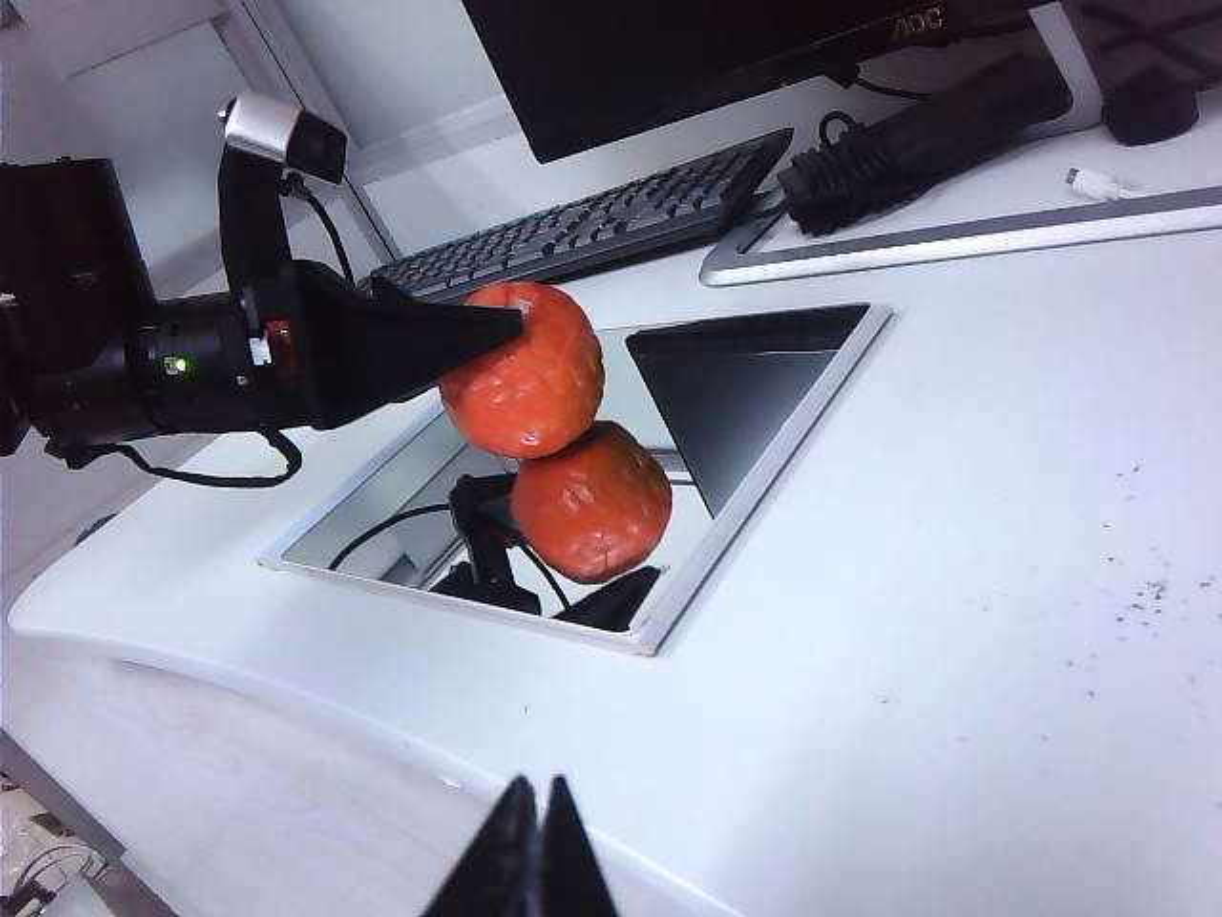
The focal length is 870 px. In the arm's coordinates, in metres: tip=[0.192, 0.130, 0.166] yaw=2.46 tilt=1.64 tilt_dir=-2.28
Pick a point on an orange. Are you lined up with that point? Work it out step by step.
Orange: pixel (526, 369)
Going straight down, the gripper lands: below the image
Error right in the image ≈ -0.052 m
Error up in the image ≈ 0.254 m
Image right, in the arm's axes = (cos(yaw), sin(yaw)) = (cos(2.46), sin(2.46)) = (-0.777, 0.630)
Image up, in the arm's axes = (-sin(yaw), cos(yaw)) = (-0.630, -0.777)
Move = error right · image right + error up · image up = -0.052 · (-0.777, 0.630) + 0.254 · (-0.630, -0.777) = (-0.120, -0.230) m
New position = tip + move = (0.192, 0.130) + (-0.120, -0.230) = (0.072, -0.100) m
Distance to move = √((-0.120)² + (-0.230)²) = 0.259 m
Lined up (within 0.02 m)? 0.259 ≥ 0.02, so no
